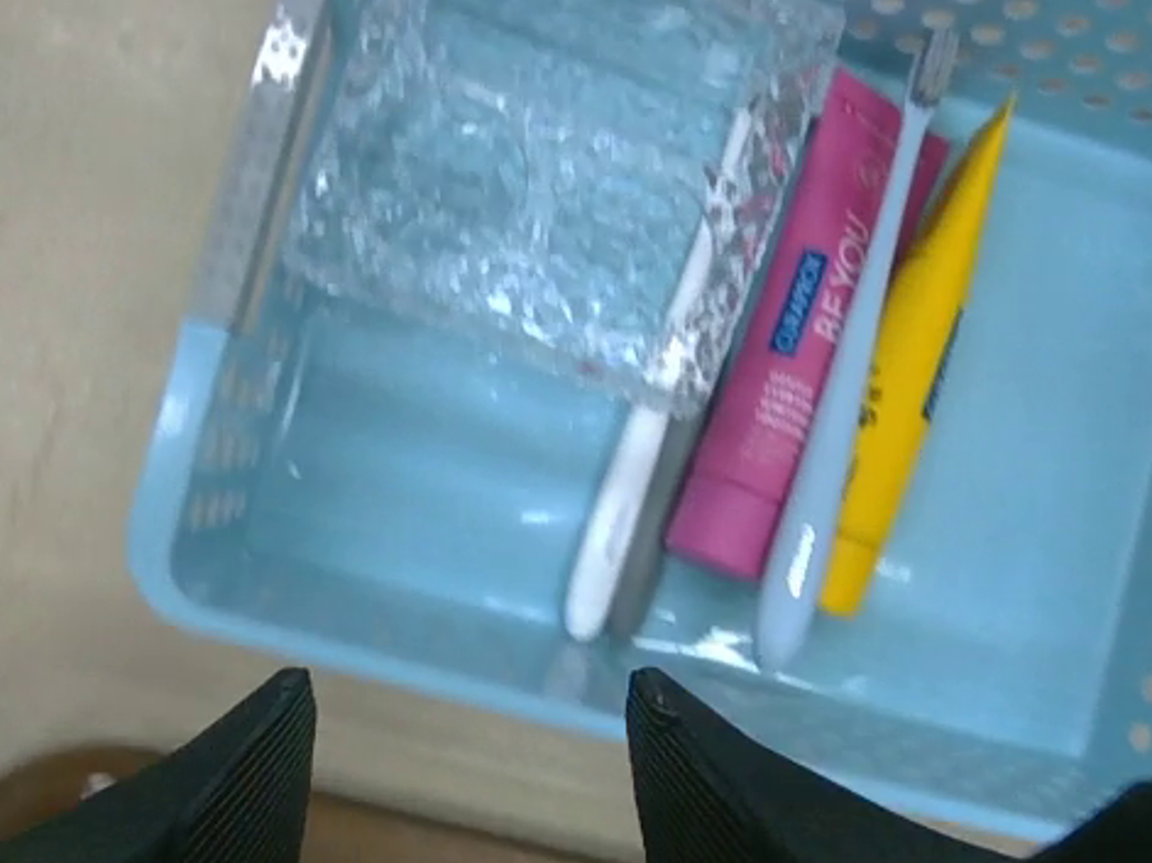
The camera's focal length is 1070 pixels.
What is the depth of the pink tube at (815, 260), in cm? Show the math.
True size ≈ 14.9 cm
Opposite edges: (709, 565), (875, 92)
Apparent size = √((875 - 709)² + (565 - 92)²) = 501 px
Depth = focal length × true size / apparent size = 1070 × 14.9 / 501 = 31.8 cm
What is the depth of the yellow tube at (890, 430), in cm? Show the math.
True size ≈ 13.4 cm
Opposite edges: (842, 613), (964, 155)
Apparent size = √((964 - 842)² + (613 - 155)²) = 474 px
Depth = focal length × true size / apparent size = 1070 × 13.4 / 474 = 30.2 cm
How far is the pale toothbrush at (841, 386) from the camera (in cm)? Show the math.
True size ≈ 18.3 cm
Opposite edges: (770, 667), (931, 32)
Apparent size = √((931 - 770)² + (667 - 32)²) = 655 px
Depth = focal length × true size / apparent size = 1070 × 18.3 / 655 = 29.9 cm
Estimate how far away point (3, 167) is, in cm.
30.8
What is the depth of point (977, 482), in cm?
32.7
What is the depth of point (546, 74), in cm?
31.6
